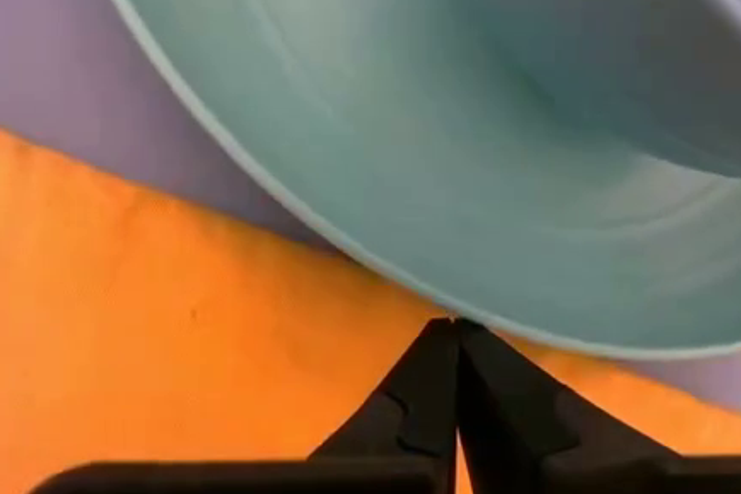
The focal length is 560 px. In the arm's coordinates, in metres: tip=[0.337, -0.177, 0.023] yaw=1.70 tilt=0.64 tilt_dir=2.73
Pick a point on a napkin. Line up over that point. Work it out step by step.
Napkin: pixel (101, 320)
Spot straight below the gripper: (407, 337)
Gap right in the picture ≈ -0.064 m
Gap up in the picture ≈ 0.002 m
Picture right, in the arm's axes = (cos(yaw), sin(yaw)) = (cos(1.70), sin(1.70)) = (-0.129, 0.992)
Picture up, in the arm's axes = (-sin(yaw), cos(yaw)) = (-0.992, -0.129)
Move = gap right * picture right + gap up * picture up = -0.064 * (-0.129, 0.992) + 0.002 * (-0.992, -0.129) = (0.006, -0.064) m
Goal = tip + move = (0.337, -0.177) + (0.006, -0.064) = (0.343, -0.241) m
Length of the move = sqrt(0.006^2 + (-0.064)^2) = 0.064 m
Lined up to begin with (within 0.02 m)? 0.064 >= 0.02, so no
